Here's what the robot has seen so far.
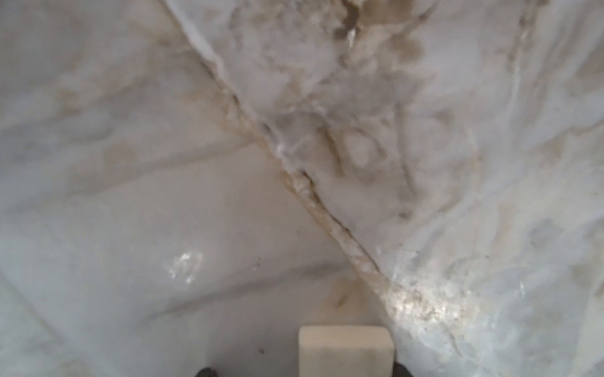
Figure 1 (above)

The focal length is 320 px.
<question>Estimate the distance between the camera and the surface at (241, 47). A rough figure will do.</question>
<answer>7 cm</answer>
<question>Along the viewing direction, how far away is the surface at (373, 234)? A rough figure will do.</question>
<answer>8 cm</answer>
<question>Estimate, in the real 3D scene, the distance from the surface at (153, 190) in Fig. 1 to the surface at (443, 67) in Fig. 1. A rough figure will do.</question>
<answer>8 cm</answer>
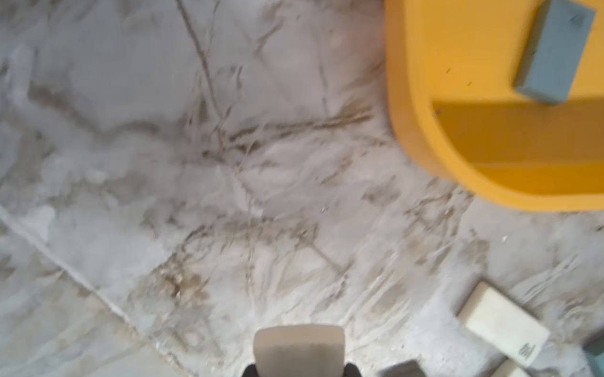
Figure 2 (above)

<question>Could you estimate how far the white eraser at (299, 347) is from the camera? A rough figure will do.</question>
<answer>9 cm</answer>
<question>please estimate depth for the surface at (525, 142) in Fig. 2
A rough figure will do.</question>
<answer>17 cm</answer>
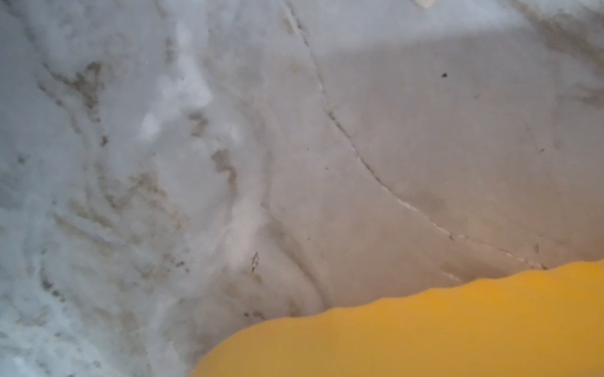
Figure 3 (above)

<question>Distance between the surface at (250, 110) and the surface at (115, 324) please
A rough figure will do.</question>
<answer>8 cm</answer>
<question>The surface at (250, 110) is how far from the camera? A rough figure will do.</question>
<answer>10 cm</answer>
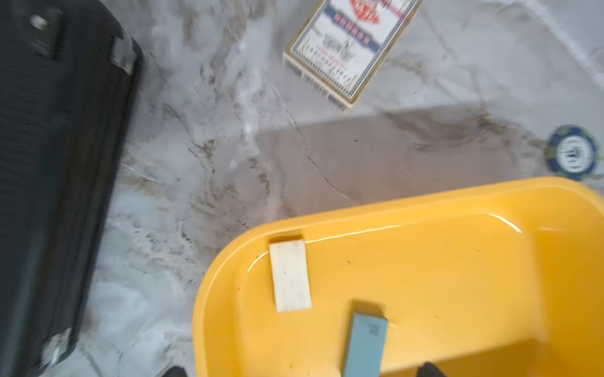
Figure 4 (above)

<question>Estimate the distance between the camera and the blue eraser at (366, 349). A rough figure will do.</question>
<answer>21 cm</answer>
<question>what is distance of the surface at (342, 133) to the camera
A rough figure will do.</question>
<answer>23 cm</answer>
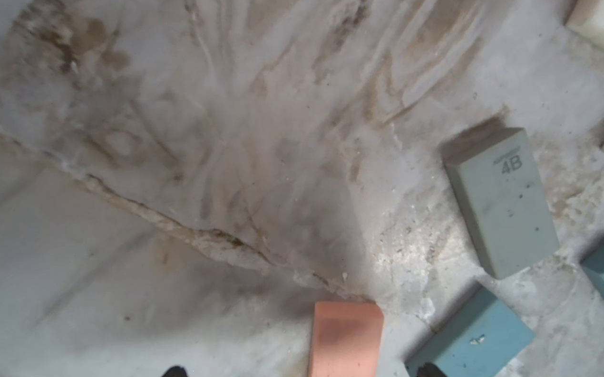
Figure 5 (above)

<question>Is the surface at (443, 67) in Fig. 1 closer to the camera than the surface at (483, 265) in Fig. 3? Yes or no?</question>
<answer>yes</answer>
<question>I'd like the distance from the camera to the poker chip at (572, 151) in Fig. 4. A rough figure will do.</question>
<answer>24 cm</answer>
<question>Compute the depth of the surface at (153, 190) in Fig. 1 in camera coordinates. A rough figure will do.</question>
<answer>8 cm</answer>
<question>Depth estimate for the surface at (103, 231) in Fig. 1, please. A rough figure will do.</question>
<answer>8 cm</answer>
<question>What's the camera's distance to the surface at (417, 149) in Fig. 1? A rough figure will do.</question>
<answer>8 cm</answer>
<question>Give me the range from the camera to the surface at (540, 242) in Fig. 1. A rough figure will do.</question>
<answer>8 cm</answer>
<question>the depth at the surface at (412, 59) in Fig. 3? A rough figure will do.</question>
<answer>10 cm</answer>
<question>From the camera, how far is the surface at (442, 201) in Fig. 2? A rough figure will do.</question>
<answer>18 cm</answer>
